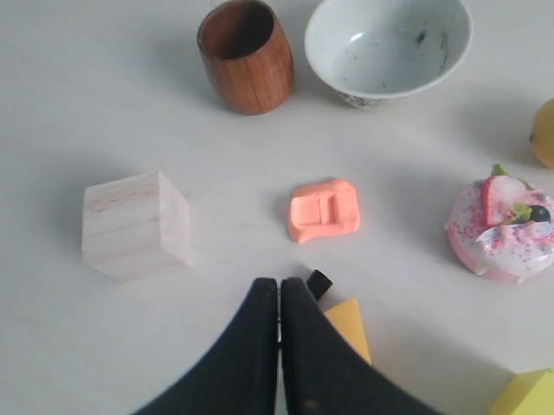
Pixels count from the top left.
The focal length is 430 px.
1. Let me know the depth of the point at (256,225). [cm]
35 centimetres
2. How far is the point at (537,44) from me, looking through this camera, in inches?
15 inches
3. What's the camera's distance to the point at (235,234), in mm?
356 millimetres
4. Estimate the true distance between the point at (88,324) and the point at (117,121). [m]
0.20 metres
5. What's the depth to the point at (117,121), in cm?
43 centimetres
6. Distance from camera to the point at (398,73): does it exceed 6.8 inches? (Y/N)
Y
